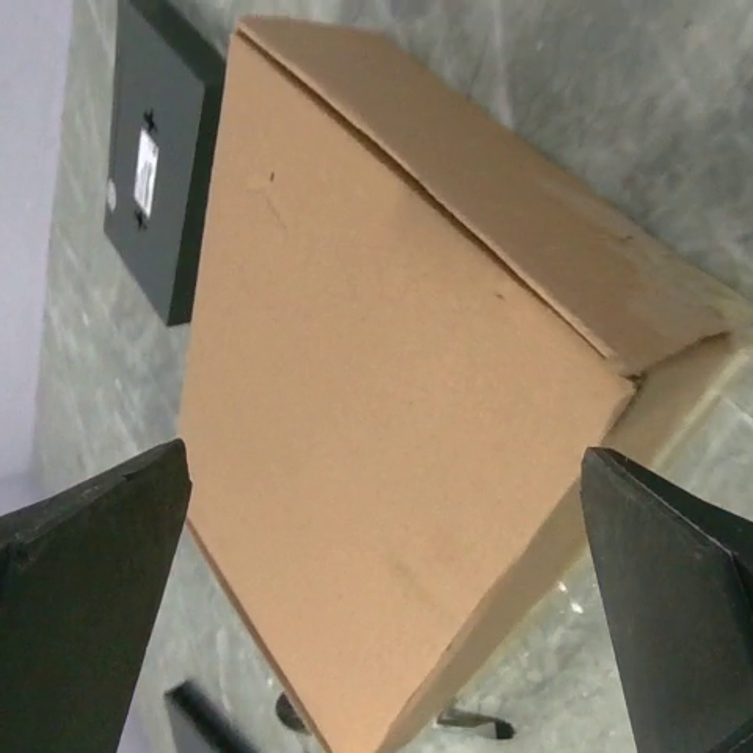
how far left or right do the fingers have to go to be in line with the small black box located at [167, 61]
left: 11.9 centimetres

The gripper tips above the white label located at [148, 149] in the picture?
no

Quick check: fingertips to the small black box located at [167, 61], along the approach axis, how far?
~25.9 centimetres

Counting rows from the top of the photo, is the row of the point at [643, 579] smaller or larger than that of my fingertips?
larger

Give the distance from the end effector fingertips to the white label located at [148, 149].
~31.0 centimetres

